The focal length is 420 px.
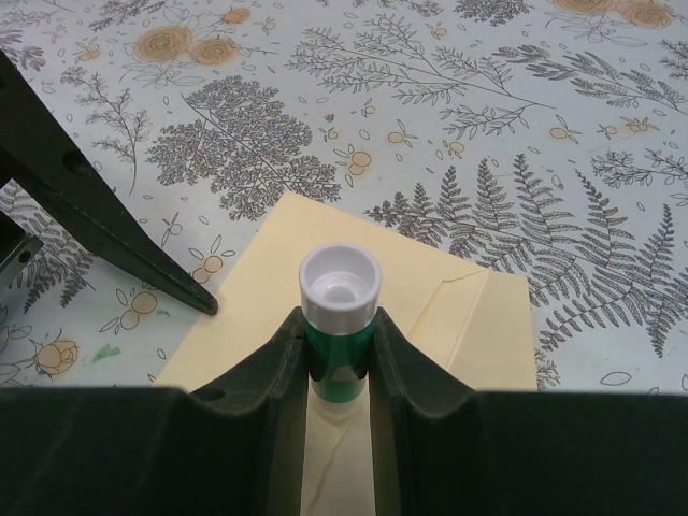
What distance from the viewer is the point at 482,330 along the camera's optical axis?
0.597 feet

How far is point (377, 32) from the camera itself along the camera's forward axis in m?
0.281

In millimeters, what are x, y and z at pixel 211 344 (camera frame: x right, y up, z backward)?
(-60, -37, -189)

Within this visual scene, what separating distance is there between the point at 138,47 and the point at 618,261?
12.85 inches

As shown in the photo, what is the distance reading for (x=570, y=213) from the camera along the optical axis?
0.205 m

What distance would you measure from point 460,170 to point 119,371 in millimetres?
192

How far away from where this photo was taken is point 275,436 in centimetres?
7.0

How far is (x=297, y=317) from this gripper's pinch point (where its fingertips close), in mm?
20

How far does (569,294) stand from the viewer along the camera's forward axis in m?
0.186

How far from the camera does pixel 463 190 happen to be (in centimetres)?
21.6

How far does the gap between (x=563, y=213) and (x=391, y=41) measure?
16.0 centimetres

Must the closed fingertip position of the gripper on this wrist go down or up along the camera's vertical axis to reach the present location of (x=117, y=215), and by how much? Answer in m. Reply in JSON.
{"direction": "up", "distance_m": 0.038}

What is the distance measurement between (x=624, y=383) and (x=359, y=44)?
9.59 inches

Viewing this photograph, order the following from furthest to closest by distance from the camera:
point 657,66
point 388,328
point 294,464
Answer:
1. point 657,66
2. point 388,328
3. point 294,464

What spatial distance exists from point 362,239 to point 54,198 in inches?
5.03

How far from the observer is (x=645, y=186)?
0.685 ft

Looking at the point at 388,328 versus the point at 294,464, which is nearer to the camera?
the point at 294,464

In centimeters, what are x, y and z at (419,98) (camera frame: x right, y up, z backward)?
(4.5, 9.7, -25.0)

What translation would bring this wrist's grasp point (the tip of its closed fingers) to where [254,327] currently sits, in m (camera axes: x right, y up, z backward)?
(-0.039, -0.010, -0.041)

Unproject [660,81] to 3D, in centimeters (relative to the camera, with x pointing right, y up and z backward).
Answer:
(18.2, 10.5, -24.1)

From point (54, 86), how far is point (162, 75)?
0.249ft

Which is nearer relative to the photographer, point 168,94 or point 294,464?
point 294,464

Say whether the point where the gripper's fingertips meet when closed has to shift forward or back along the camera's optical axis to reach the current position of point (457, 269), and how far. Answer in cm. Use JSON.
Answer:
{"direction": "forward", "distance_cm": 4.7}

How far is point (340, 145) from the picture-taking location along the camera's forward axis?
23.7 centimetres

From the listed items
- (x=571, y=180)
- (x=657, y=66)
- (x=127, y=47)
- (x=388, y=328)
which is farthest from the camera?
(x=127, y=47)

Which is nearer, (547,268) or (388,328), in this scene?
(388,328)

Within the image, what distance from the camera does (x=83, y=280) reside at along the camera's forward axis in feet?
0.688
